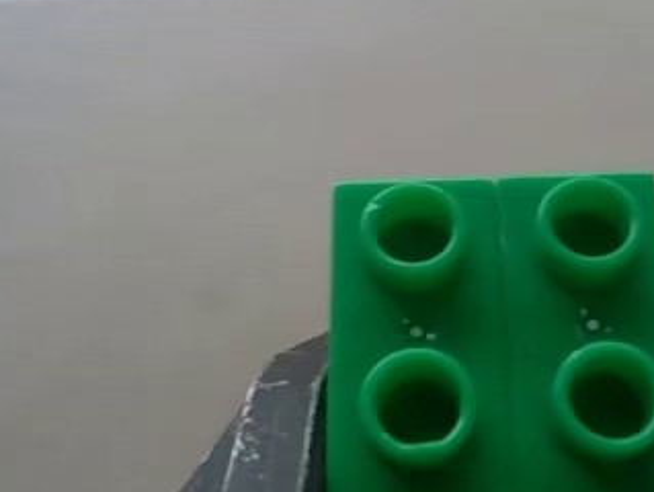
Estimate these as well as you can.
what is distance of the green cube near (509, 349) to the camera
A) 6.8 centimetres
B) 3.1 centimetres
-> A)
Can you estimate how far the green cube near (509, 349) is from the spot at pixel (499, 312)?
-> 0.3 centimetres
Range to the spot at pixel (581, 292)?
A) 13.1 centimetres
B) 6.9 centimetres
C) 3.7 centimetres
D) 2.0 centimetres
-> B)
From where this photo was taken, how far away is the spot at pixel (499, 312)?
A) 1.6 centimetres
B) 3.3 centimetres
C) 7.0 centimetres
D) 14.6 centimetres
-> C)
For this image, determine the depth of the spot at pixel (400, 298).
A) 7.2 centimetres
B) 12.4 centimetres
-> A)
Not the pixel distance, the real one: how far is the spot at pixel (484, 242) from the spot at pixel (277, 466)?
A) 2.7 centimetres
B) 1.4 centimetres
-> A)
